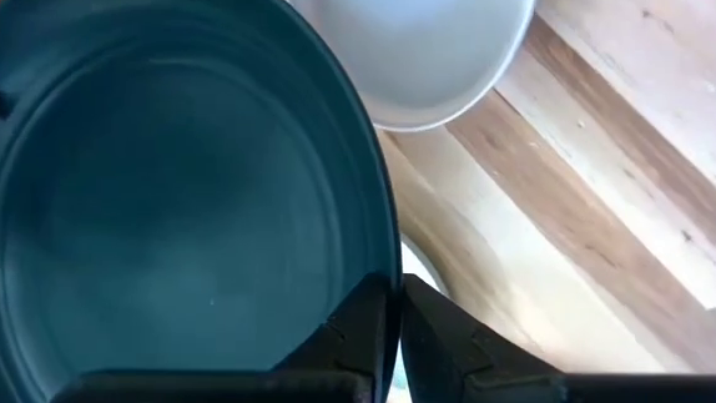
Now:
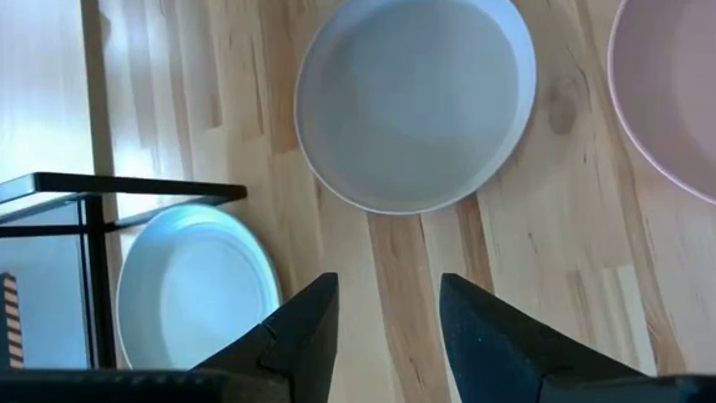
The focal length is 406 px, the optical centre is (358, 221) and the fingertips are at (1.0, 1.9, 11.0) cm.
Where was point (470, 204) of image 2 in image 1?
[542, 33]
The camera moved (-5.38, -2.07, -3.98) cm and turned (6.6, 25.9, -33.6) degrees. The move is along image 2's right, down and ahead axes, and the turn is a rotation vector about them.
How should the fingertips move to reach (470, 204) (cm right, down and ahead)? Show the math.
In image 1: (542, 33)
Lens distortion: small
Corrected for the turn = (542, 33) rotated by (-6.6, -25.9, 33.6) degrees = (402, 168)
Parallax in x = 402 - 470 = -68 px
Pixels from centre = 402 - 358 = 44 px
Depth = (focal length * move right - pixels from centre * move ahead) / parallax = (406 * (-5.38) - 44 * (-3.98)) / (-68) = (-2184.28 - (-175.12)) / (-68) = -2009.16 / (-68) = 29.5 cm
Right of the camera = (x - centre x) * depth / focal length = (470 - 358) * 29.5 / 406 = 8.1 cm
Down from the camera = (y - centre y) * depth / focal length = (204 - 221) * 29.5 / 406 = -1.2 cm
Offset = (right, down, depth) - fingertips = (8.1, -1.2, 29.5) - (1.0, 1.9, 11.0) = (7.1, -3.1, 18.5) cm
Between the fingers? no
